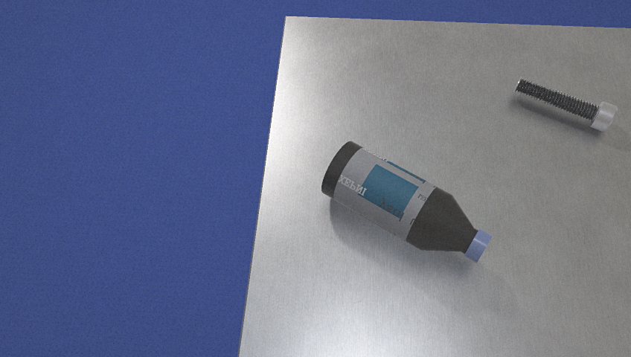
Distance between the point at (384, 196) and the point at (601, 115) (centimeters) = 27.9
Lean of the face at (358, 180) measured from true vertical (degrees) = 58
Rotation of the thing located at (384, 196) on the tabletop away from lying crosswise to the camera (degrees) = 34
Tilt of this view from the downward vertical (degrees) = 32
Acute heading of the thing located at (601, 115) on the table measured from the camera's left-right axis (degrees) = 30
